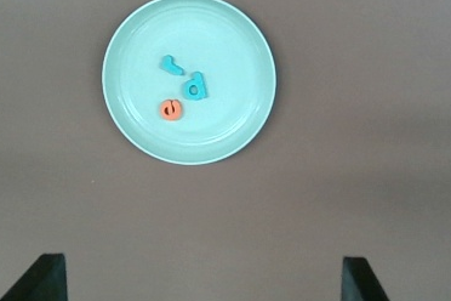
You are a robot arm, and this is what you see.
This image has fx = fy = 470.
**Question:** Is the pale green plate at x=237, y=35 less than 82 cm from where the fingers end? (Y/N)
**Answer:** Y.

